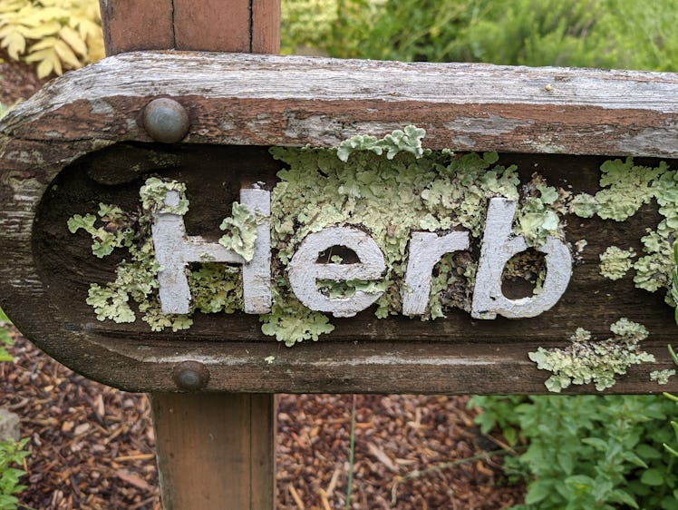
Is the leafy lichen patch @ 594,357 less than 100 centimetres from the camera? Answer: Yep
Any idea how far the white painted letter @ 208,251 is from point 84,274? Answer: The white painted letter @ 208,251 and point 84,274 sit about 7.5 centimetres from each other.
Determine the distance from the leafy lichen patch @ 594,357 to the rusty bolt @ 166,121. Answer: The straight-line distance between the leafy lichen patch @ 594,357 and the rusty bolt @ 166,121 is 29.7 centimetres.
